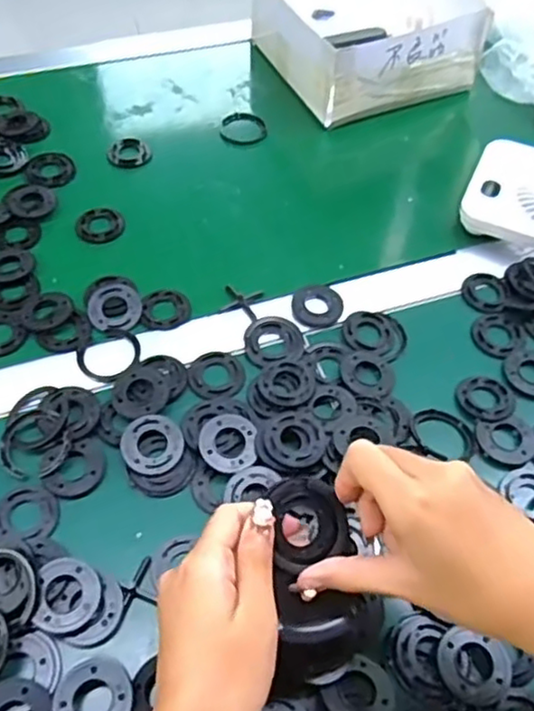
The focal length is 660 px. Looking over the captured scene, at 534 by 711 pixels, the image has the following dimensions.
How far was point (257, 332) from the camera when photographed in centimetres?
54.7

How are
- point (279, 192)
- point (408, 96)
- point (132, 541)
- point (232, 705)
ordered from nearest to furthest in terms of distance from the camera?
point (232, 705)
point (132, 541)
point (279, 192)
point (408, 96)

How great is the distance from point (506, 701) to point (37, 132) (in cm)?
64.7

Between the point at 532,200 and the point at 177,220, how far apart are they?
338 millimetres

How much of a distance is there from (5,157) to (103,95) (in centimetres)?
14.2

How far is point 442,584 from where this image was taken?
0.32 metres

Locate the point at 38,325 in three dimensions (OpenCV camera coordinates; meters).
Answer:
(-0.189, -0.025, 0.538)

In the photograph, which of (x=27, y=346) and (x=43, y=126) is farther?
(x=43, y=126)

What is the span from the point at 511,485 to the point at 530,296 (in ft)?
0.60

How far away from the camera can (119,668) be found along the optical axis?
0.39m

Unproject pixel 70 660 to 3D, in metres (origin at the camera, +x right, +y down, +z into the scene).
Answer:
(-0.120, 0.186, 0.405)

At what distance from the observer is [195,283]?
575 millimetres

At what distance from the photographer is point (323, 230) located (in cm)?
61.9

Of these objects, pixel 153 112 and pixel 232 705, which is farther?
pixel 153 112

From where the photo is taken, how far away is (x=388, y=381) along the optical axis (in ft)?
1.71

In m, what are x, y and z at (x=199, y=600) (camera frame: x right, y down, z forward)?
(-0.033, 0.119, 0.322)

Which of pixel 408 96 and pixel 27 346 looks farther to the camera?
pixel 408 96

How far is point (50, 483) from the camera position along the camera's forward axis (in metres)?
0.46

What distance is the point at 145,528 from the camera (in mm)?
455

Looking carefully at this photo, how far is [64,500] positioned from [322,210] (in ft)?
1.19

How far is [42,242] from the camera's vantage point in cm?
59.1

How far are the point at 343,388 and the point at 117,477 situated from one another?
0.598 feet

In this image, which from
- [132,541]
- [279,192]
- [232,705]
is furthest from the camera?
[279,192]
